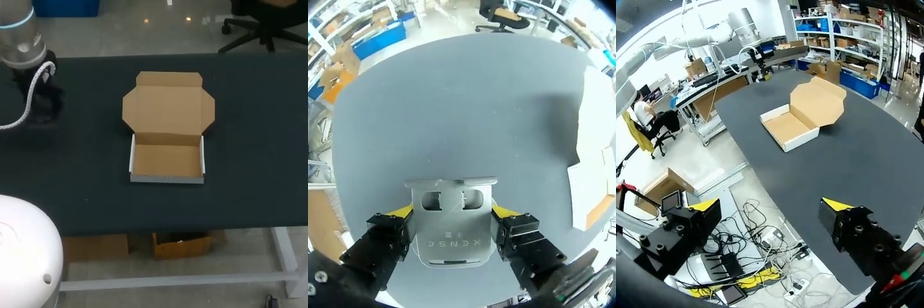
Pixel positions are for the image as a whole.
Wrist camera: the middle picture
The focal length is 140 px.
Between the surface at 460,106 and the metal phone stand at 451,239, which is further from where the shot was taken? surface at 460,106
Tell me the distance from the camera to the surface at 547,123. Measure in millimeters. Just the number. 239
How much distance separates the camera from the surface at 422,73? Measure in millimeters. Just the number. 256
